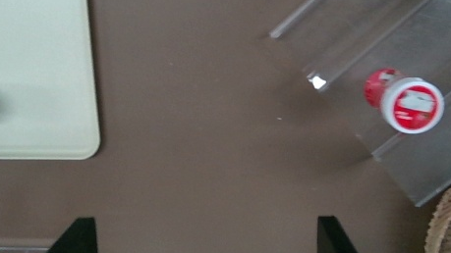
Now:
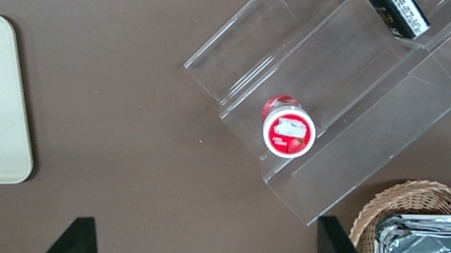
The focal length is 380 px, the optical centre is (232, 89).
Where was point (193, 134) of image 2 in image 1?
[272, 111]
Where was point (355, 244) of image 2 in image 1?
[441, 230]
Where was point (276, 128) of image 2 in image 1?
[401, 102]
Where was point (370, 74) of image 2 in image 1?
out of view
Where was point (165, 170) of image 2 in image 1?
[240, 148]
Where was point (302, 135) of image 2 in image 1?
[428, 109]
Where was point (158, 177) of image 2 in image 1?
[232, 155]
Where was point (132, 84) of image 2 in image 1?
[210, 57]
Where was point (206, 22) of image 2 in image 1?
out of view
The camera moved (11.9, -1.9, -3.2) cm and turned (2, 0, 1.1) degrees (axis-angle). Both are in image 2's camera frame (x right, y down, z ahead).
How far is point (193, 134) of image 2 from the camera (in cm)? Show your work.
In image 1: (272, 111)
Lens distortion: small
Corrected for the turn = (272, 111) rotated by (-2, 0, -1.1) degrees = (273, 124)
Shift in x = 273 − 193 = 80 px
Pixels from centre = 273 − 232 = 41 px
Depth = (focal length × move right − pixels from centre × move ahead) / shift = (380 × 11.9 − 41 × (-3.2)) / 80 = (4522 − (-131.2)) / 80 = 4653.2 / 80 = 58.2 cm
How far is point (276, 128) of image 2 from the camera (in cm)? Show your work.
In image 1: (401, 102)
Lens distortion: small
Corrected for the turn = (401, 102) rotated by (-2, 0, -1.1) degrees = (402, 112)
Shift in x = 402 − 276 = 126 px
Pixels from centre = 402 − 232 = 170 px
Depth = (focal length × move right − pixels from centre × move ahead) / shift = (380 × 11.9 − 170 × (-3.2)) / 126 = (4522 − (-544)) / 126 = 5066 / 126 = 40.2 cm
